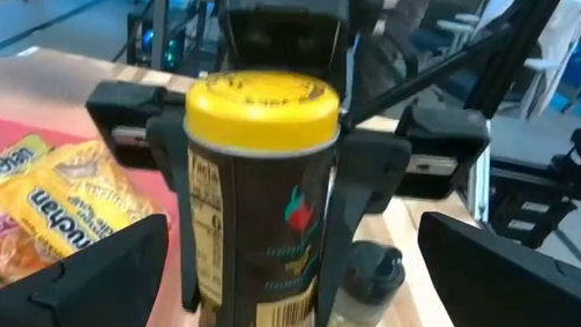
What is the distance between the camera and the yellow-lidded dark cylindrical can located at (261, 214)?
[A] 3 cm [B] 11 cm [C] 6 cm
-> [B] 11 cm
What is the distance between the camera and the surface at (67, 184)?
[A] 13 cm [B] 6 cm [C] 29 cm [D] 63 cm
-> [C] 29 cm
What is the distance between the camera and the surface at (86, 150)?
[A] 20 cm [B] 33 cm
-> [B] 33 cm
